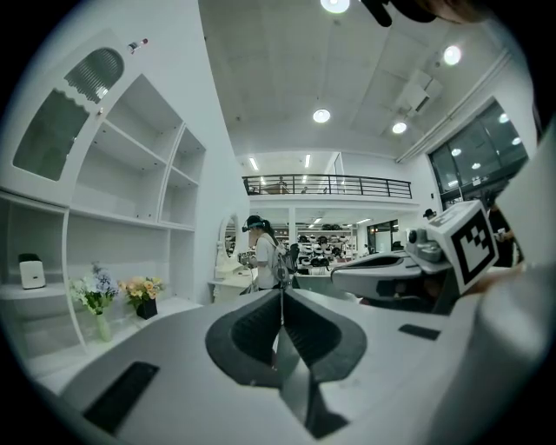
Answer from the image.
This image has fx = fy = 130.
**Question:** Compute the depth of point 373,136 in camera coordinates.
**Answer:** 4182 mm.

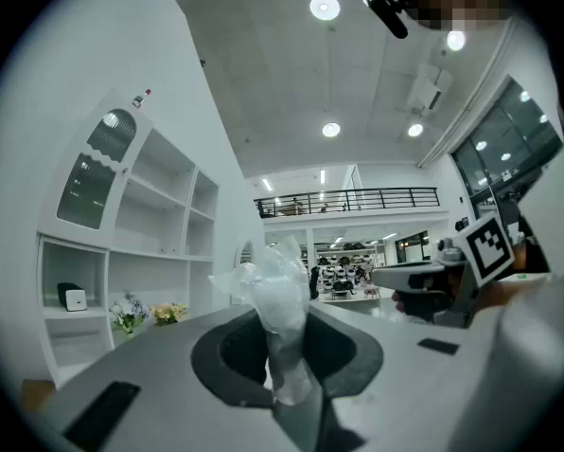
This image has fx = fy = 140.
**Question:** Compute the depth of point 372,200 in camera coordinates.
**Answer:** 4341 mm.

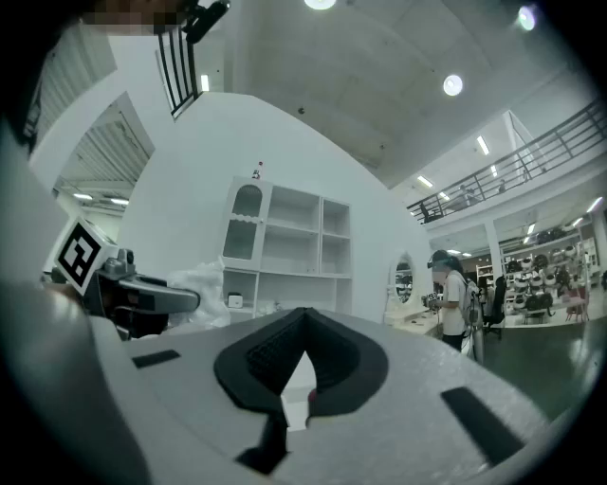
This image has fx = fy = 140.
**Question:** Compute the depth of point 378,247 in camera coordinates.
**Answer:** 1540 mm.

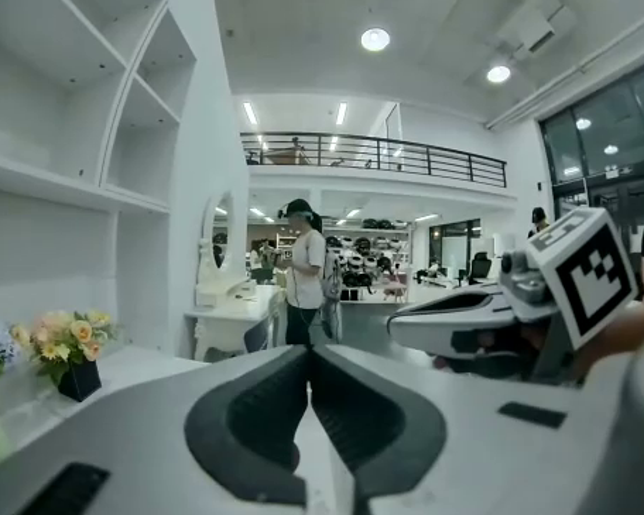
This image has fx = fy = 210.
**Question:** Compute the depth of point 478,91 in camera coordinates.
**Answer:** 3954 mm.

